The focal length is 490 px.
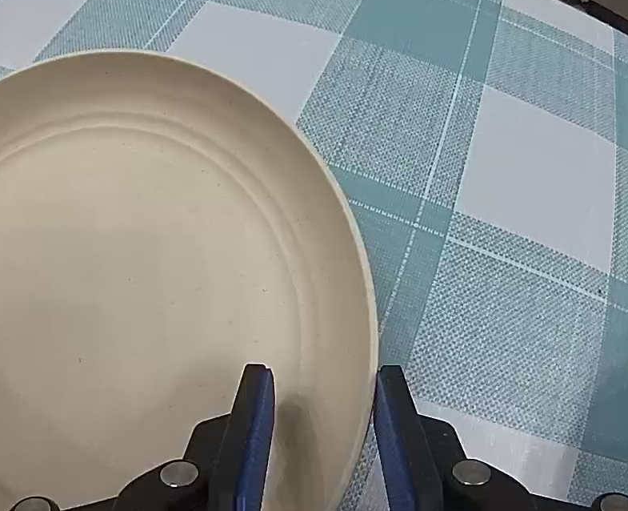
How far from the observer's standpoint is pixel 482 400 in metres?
0.162

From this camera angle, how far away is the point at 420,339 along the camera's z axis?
171mm

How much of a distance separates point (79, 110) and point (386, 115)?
0.420ft

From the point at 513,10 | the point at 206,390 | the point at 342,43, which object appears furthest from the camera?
the point at 513,10

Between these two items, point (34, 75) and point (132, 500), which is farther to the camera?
point (34, 75)

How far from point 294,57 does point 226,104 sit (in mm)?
74

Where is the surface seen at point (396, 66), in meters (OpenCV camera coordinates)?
(0.039, -0.089, 0.219)

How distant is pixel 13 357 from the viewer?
0.148 metres

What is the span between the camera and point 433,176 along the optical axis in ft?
0.644

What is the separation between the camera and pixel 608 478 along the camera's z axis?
151 mm

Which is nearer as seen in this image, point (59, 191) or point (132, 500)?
point (132, 500)

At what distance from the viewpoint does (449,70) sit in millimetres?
220

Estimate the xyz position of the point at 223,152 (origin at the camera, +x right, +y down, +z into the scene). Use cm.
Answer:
(-3.1, -3.5, 16.5)

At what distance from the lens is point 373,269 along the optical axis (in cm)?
18.0

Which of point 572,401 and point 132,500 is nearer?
point 132,500

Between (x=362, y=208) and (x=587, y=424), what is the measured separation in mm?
123

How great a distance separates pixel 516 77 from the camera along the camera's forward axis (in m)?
0.222

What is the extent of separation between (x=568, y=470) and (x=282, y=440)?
10.8 centimetres

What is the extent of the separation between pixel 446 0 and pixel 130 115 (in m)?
0.183

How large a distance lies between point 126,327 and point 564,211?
0.181m

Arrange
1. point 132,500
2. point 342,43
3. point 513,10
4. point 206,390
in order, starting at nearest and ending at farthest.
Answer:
point 132,500
point 206,390
point 342,43
point 513,10

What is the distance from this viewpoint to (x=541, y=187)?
7.78 inches

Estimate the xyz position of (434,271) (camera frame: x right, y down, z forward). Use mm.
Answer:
(45, 6, 181)
